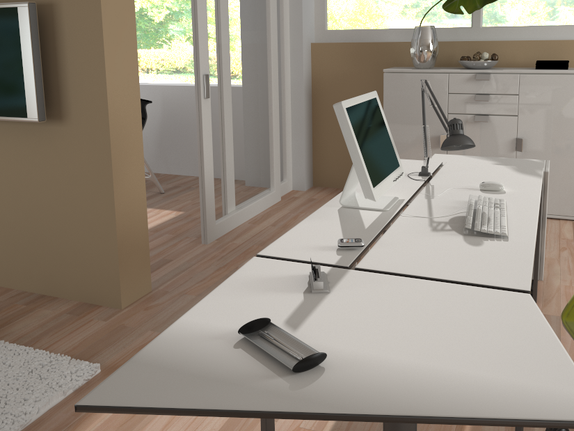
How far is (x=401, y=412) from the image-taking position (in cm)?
114

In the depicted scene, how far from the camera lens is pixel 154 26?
478 inches

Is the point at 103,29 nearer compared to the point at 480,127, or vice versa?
the point at 103,29

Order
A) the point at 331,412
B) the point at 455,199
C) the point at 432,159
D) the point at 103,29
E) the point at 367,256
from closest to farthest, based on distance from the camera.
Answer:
1. the point at 331,412
2. the point at 367,256
3. the point at 455,199
4. the point at 103,29
5. the point at 432,159

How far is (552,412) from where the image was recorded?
1.13 metres

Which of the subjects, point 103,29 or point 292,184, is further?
point 292,184

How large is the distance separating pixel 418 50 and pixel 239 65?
1.40 metres

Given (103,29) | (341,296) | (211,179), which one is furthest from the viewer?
(211,179)

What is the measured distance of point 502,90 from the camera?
4395 mm

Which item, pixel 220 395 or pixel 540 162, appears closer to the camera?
pixel 220 395

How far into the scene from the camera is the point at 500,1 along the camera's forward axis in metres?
4.66

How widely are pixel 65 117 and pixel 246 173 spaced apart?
69.2 inches

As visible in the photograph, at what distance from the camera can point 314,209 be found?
16.1ft

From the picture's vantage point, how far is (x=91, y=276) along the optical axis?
3.26 metres

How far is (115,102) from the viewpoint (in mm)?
2975

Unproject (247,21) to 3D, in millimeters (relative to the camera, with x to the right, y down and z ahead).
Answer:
(-293, -1418, 4364)

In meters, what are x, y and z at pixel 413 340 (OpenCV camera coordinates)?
(0.28, 0.27, 1.39)

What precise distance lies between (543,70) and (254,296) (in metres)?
3.47

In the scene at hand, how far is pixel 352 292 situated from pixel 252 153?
123 inches

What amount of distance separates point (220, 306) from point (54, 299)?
2094mm

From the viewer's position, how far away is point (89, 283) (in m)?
3.28

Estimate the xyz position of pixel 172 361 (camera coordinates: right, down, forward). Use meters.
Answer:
(-0.24, 0.30, 1.33)

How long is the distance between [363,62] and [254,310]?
396cm
